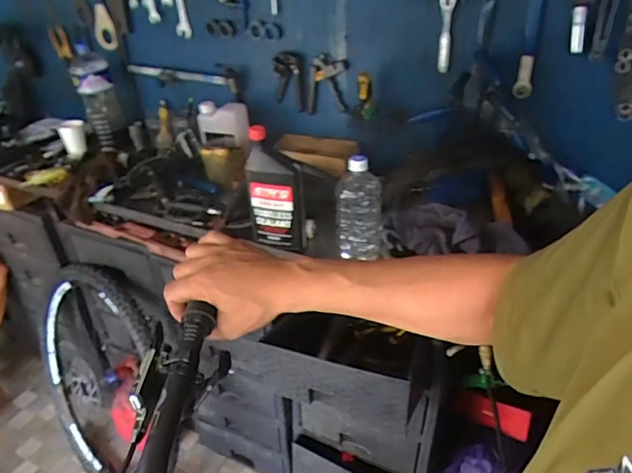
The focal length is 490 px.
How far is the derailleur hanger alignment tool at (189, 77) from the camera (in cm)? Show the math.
Opposite edges: (126, 66), (237, 86)
Real size across the view ≈ 32.2 cm
Size in the image = √((237 - 126)² + (86 - 66)²) = 113 px
Depth = focal length × real size / size in the image = 490 × 32.2 / 113 = 139.6 cm
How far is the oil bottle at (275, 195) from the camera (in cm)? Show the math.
Opposite edges: (263, 125), (279, 247)
Real size across the view ≈ 24.5 cm
Size in the image = √((279 - 263)² + (247 - 125)²) = 123 px
Depth = focal length × real size / size in the image = 490 × 24.5 / 123 = 97.6 cm
